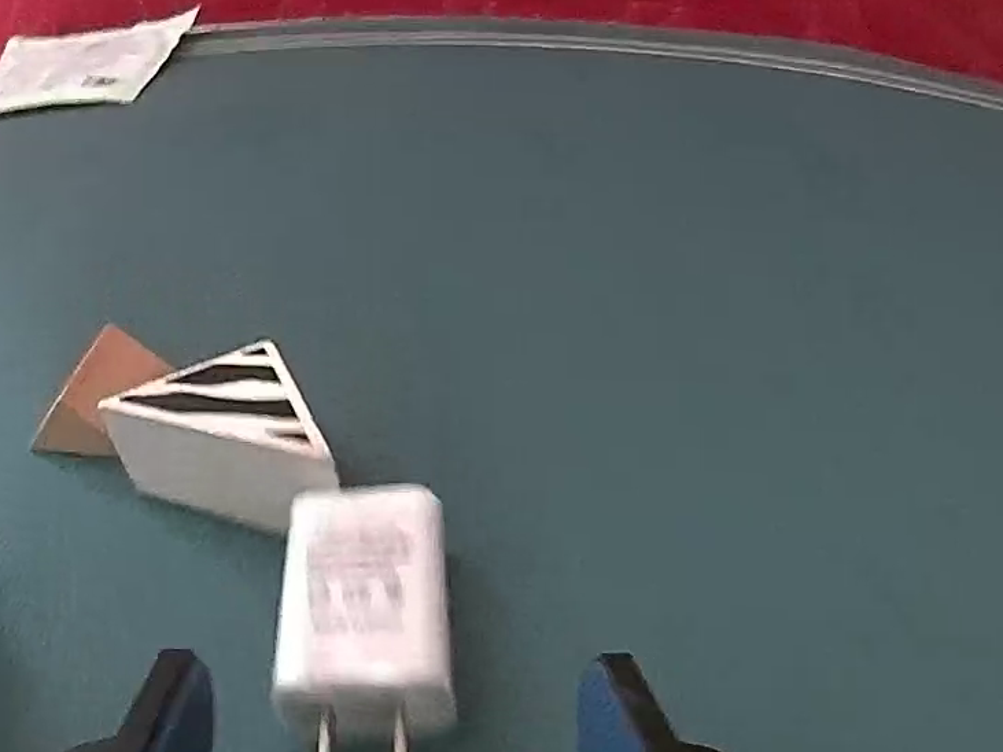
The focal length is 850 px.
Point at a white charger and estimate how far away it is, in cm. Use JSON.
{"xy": [365, 607], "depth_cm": 14.4}
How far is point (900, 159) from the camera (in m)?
0.276
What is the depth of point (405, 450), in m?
0.199
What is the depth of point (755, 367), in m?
0.206
